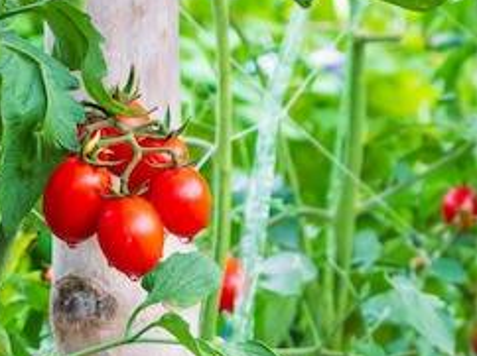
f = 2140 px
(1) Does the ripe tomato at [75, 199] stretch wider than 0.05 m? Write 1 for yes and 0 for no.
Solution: 0
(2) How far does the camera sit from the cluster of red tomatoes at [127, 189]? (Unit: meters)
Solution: 0.886 m.
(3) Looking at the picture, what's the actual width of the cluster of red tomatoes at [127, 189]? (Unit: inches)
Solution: 2.6 in.
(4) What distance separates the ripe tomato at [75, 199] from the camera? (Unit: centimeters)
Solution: 86.7 cm.
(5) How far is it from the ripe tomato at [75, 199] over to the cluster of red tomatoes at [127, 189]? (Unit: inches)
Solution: 1.0 in.
